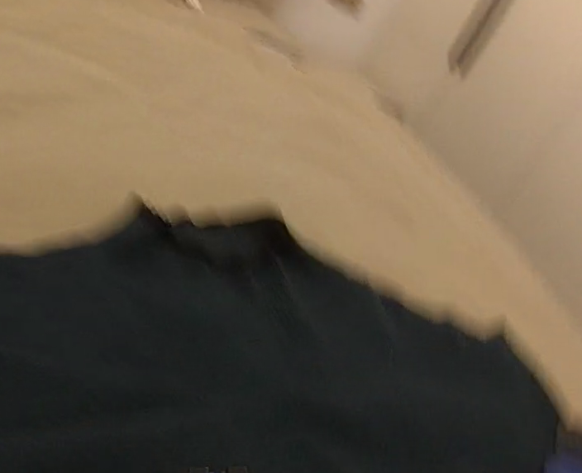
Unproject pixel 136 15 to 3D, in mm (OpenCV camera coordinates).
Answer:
(-285, -457, 946)

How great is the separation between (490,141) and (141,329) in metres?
1.75

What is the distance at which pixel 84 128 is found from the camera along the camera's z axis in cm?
43.4

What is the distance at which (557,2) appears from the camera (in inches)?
63.76

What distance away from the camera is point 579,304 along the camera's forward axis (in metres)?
1.41

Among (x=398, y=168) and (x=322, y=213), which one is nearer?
(x=322, y=213)

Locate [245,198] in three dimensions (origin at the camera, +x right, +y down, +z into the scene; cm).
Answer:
(-3.9, -3.4, 45.3)

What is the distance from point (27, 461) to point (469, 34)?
2.13m

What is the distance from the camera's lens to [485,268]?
2.048ft

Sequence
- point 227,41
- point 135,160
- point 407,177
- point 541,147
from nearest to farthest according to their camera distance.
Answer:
1. point 135,160
2. point 407,177
3. point 227,41
4. point 541,147

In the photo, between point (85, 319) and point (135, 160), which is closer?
point (85, 319)

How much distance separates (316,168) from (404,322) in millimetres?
268

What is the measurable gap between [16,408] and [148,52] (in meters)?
0.67

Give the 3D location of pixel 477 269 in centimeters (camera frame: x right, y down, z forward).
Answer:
(22.5, 3.1, 60.1)

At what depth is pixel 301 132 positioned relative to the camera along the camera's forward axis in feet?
2.28

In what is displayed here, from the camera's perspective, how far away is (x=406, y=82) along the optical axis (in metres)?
2.13

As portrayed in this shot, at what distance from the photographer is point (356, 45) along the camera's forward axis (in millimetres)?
2223

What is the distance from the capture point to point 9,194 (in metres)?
0.31

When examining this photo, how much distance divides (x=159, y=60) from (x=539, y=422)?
65.9cm

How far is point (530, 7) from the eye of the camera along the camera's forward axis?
5.563 ft

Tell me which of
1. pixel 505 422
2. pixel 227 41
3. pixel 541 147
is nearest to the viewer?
pixel 505 422

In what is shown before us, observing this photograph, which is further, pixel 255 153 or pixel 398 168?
pixel 398 168

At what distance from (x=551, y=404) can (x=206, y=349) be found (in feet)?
1.05
